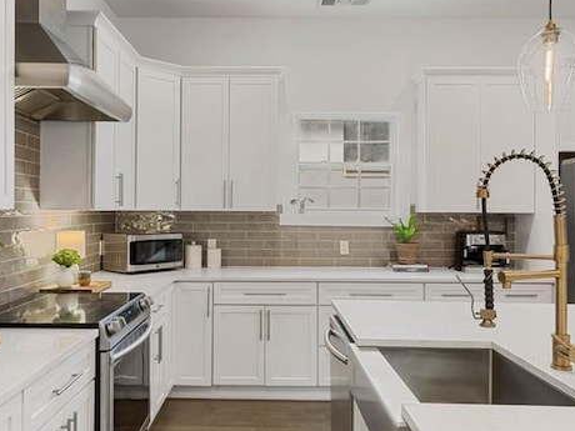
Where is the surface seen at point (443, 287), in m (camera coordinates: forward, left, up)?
(3.64, -1.13, -0.53)

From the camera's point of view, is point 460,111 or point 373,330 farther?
point 460,111

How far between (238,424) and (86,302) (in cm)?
143

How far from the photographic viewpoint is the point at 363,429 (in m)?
1.63

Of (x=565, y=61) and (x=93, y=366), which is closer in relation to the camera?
(x=93, y=366)

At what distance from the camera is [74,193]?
276cm

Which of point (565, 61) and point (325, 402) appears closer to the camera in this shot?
point (565, 61)

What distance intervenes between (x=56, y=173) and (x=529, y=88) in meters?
2.55

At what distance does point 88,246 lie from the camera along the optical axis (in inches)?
133

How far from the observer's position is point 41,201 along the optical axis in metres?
2.74

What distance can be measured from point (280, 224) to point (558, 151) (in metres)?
2.20

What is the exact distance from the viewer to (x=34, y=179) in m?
2.70

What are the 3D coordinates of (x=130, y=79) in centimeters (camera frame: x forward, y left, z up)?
(333, 110, 96)

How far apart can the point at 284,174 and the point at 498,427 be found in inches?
134

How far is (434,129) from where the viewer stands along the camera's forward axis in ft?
12.6

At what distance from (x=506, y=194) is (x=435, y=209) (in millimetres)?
548

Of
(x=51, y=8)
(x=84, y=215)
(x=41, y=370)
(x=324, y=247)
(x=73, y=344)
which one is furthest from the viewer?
(x=324, y=247)

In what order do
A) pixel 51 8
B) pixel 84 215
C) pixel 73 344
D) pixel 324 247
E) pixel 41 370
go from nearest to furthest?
pixel 41 370
pixel 73 344
pixel 51 8
pixel 84 215
pixel 324 247

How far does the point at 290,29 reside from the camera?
412 cm

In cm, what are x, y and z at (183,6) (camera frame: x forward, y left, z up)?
(381, 83, 166)

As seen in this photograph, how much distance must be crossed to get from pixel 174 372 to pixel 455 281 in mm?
2147

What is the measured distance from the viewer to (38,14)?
210 cm

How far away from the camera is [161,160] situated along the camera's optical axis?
11.7 ft
